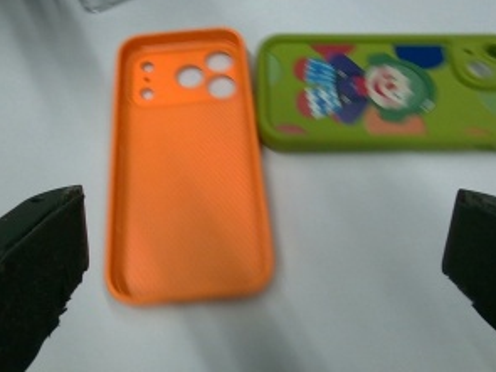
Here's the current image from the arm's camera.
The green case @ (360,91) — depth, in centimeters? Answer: 20.0 cm
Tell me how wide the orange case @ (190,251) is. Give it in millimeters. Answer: 77 mm
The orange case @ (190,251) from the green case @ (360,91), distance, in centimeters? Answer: 12.5 cm
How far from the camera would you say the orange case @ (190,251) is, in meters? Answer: 0.173 m
